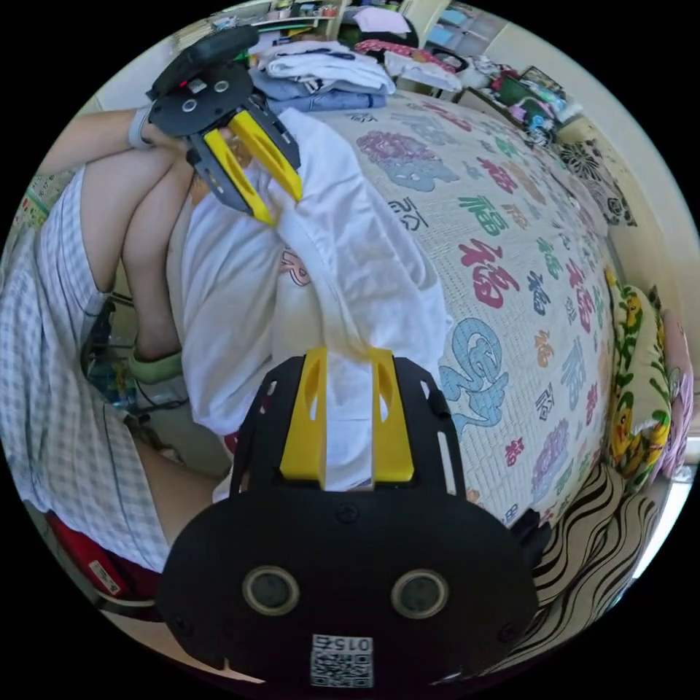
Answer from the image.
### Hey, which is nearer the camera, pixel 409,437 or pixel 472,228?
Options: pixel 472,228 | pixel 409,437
pixel 409,437

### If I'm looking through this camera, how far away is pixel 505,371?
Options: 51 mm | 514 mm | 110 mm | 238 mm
238 mm

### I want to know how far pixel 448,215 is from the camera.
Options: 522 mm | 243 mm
243 mm

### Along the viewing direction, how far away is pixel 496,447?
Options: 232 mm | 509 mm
232 mm

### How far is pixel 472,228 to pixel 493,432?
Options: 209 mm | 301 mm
301 mm

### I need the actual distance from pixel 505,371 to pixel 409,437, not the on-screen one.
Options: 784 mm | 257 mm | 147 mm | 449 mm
257 mm

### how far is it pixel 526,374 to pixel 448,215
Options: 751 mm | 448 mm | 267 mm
267 mm

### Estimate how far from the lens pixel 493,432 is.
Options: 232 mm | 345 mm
232 mm

